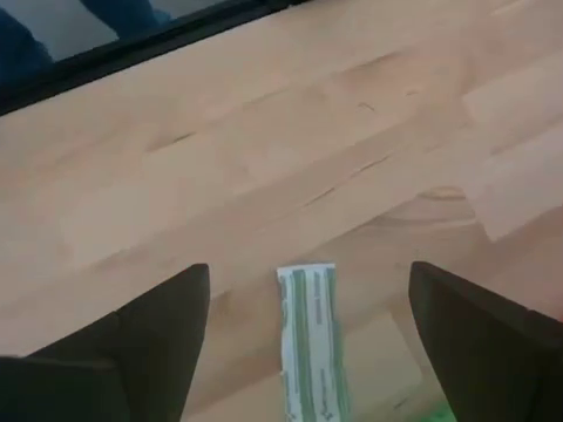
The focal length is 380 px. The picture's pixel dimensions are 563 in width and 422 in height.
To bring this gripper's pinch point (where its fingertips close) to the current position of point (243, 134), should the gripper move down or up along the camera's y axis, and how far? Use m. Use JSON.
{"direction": "up", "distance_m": 0.066}

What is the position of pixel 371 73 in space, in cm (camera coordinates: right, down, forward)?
(5.9, -9.0, 25.0)

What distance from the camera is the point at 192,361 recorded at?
0.09 metres

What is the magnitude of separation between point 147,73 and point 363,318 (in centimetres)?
19.5

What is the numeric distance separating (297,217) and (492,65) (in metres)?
0.17

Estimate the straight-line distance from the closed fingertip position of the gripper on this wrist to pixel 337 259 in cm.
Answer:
11.7

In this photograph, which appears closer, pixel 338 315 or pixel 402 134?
pixel 338 315

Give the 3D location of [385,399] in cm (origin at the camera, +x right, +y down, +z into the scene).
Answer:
(5.7, 10.4, 20.9)

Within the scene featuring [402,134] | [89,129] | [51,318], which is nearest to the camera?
[51,318]

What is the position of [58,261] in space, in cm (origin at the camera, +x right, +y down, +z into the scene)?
(-12.2, 2.8, 20.7)

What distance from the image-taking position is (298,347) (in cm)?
20.9

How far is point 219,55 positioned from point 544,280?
0.804 ft

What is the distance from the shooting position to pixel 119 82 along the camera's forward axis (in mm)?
230

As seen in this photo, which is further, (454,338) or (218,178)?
(218,178)

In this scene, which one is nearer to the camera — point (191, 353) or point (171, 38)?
point (191, 353)

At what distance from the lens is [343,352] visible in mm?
212

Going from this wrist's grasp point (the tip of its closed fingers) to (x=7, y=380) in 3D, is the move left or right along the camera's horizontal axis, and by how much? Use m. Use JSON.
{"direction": "left", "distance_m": 0.036}

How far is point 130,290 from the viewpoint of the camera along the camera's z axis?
208 millimetres

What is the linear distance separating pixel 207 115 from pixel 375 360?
0.17 meters

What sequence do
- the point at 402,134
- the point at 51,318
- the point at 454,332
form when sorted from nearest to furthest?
the point at 454,332, the point at 51,318, the point at 402,134

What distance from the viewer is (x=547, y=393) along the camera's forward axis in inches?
2.39

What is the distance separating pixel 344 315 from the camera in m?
0.22

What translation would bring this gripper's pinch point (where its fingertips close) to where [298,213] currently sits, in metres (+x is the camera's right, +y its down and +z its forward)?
(0.000, -0.017, 0.118)

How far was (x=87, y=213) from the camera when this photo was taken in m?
0.21

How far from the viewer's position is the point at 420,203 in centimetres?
23.6

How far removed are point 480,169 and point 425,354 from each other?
121 millimetres

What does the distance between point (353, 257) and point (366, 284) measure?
0.02 meters
